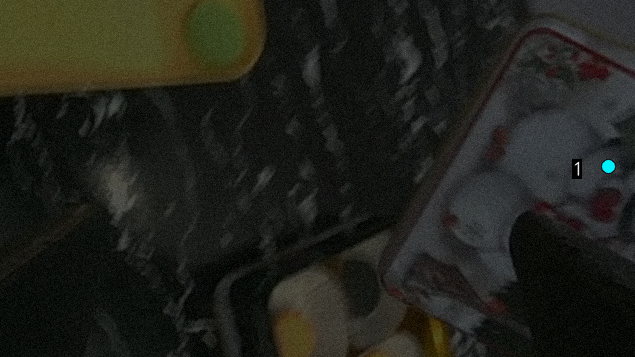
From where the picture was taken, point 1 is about 32.1 cm away.
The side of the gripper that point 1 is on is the right.
